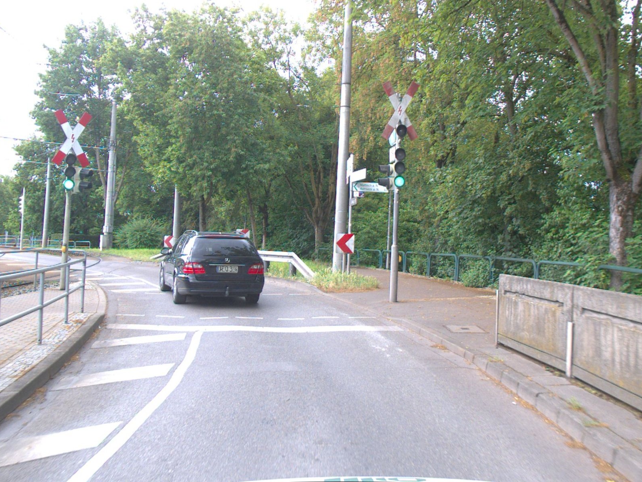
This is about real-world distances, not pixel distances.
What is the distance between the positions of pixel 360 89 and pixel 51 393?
59.5 ft

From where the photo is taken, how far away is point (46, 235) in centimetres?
5739

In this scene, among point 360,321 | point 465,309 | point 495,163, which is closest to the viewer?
point 360,321

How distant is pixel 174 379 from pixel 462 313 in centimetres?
640

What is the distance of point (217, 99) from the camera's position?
27.6 m

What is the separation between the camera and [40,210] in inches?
2653

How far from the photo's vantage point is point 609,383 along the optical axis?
18.5ft

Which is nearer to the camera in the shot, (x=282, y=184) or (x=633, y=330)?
(x=633, y=330)

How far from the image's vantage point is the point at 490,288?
57.5 feet

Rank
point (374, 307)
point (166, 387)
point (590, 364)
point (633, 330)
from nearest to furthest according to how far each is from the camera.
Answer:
point (633, 330), point (590, 364), point (166, 387), point (374, 307)

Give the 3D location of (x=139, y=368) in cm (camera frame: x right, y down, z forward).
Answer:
(-206, 138, 744)

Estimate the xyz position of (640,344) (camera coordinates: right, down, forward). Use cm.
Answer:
(257, 79, 514)

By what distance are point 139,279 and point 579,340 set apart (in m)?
15.6

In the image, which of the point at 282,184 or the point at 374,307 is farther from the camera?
the point at 282,184

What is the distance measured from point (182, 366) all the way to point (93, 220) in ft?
227

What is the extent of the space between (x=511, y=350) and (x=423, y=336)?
2.00 m

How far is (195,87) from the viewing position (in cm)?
2771

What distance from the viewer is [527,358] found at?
24.6ft

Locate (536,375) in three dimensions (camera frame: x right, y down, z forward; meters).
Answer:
(2.23, 1.32, 6.65)

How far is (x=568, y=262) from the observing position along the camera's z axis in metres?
13.1

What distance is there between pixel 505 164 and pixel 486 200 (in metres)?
1.44

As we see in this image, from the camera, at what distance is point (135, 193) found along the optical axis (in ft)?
194

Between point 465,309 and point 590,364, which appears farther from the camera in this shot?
point 465,309
